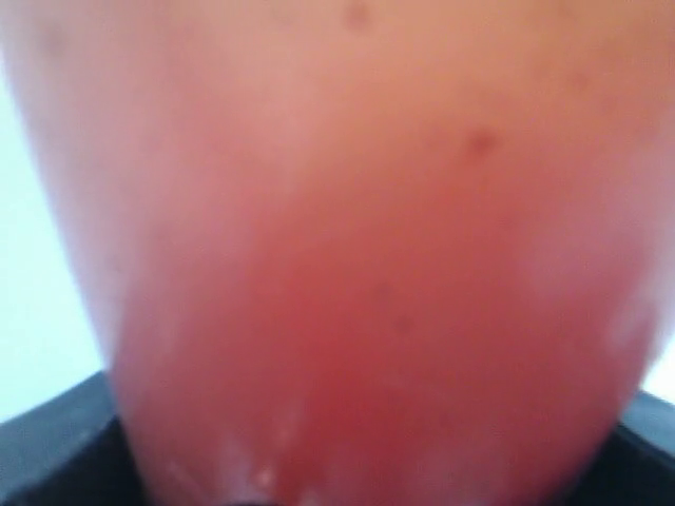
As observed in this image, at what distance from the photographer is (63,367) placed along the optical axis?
0.37 m

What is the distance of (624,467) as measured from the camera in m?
0.07

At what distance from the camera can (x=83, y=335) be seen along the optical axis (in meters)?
0.37

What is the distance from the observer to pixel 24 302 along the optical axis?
342 millimetres

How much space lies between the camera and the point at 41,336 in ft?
1.17

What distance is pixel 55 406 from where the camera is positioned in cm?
8.0

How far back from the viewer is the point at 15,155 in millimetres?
305

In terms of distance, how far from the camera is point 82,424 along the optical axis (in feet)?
0.25

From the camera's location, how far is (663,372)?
0.24 meters
